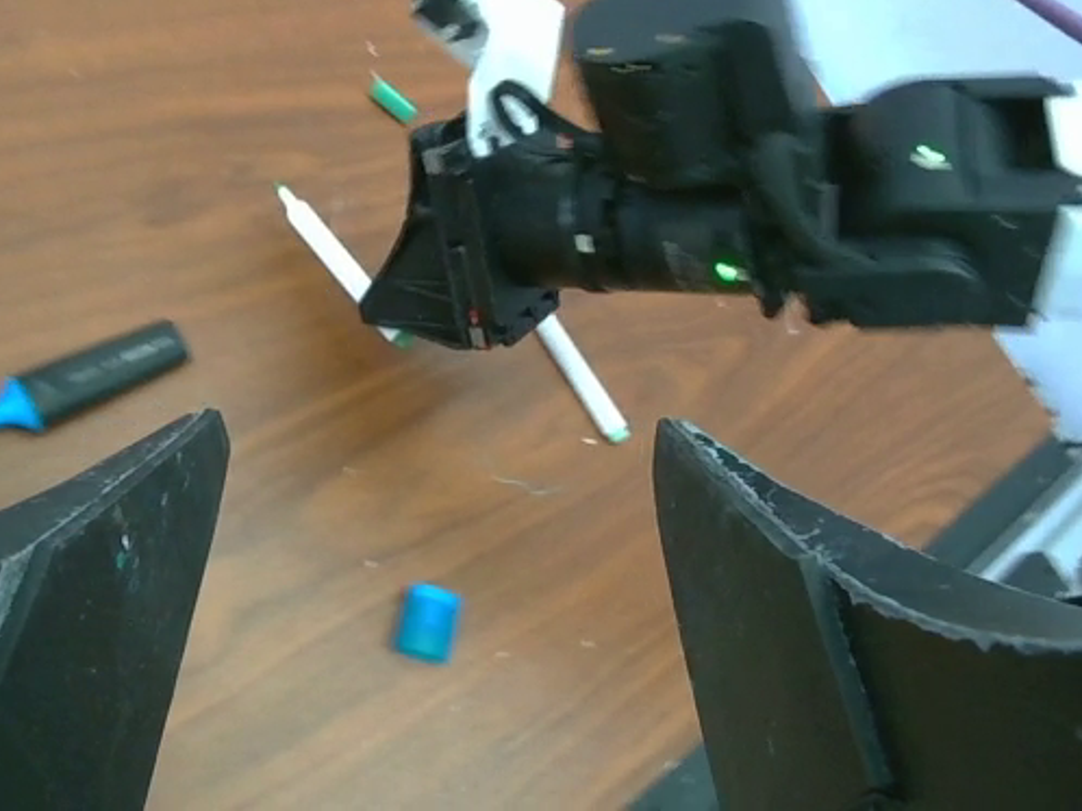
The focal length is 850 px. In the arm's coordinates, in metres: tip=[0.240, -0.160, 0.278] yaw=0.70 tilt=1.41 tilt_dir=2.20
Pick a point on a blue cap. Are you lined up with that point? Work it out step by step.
Blue cap: at (429, 609)
Where the gripper would land, going straight down: (208, 658)
Error right in the picture ≈ 0.093 m
Error up in the picture ≈ 0.025 m
Picture right, in the arm's axes = (cos(yaw), sin(yaw)) = (cos(0.70), sin(0.70)) = (0.765, 0.644)
Picture up, in the arm's axes = (-sin(yaw), cos(yaw)) = (-0.644, 0.765)
Move = error right · picture right + error up · picture up = 0.093 · (0.765, 0.644) + 0.025 · (-0.644, 0.765) = (0.055, 0.079) m
New position = tip + move = (0.240, -0.160) + (0.055, 0.079) = (0.295, -0.081) m
Distance to move = √(0.055² + 0.079²) = 0.096 m
Lined up (within 0.02 m)? 0.096 ≥ 0.02, so no
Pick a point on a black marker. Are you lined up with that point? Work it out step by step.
Black marker: at (38, 398)
Where the gripper would land, going straight down: (208, 658)
Error right in the picture ≈ -0.090 m
Error up in the picture ≈ 0.095 m
Picture right, in the arm's axes = (cos(yaw), sin(yaw)) = (cos(0.70), sin(0.70)) = (0.765, 0.644)
Picture up, in the arm's axes = (-sin(yaw), cos(yaw)) = (-0.644, 0.765)
Move = error right · picture right + error up · picture up = -0.090 · (0.765, 0.644) + 0.095 · (-0.644, 0.765) = (-0.130, 0.015) m
New position = tip + move = (0.240, -0.160) + (-0.130, 0.015) = (0.110, -0.145) m
Distance to move = √((-0.130)² + 0.015²) = 0.131 m
Lined up (within 0.02 m)? 0.131 ≥ 0.02, so no
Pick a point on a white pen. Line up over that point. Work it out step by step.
White pen: at (311, 229)
Where the gripper would land, going straight down: (208, 658)
Error right in the picture ≈ 0.018 m
Error up in the picture ≈ 0.217 m
Picture right, in the arm's axes = (cos(yaw), sin(yaw)) = (cos(0.70), sin(0.70)) = (0.765, 0.644)
Picture up, in the arm's axes = (-sin(yaw), cos(yaw)) = (-0.644, 0.765)
Move = error right · picture right + error up · picture up = 0.018 · (0.765, 0.644) + 0.217 · (-0.644, 0.765) = (-0.126, 0.178) m
New position = tip + move = (0.240, -0.160) + (-0.126, 0.178) = (0.114, 0.018) m
Distance to move = √((-0.126)² + 0.178²) = 0.218 m
Lined up already (within 0.02 m)? 0.218 ≥ 0.02, so no
